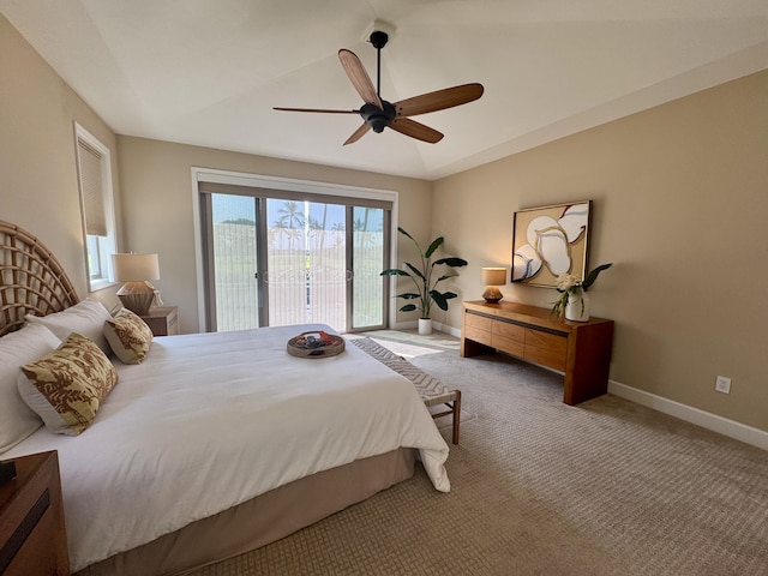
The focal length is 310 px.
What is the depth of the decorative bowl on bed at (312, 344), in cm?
215.6
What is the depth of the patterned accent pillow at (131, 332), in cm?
191.8
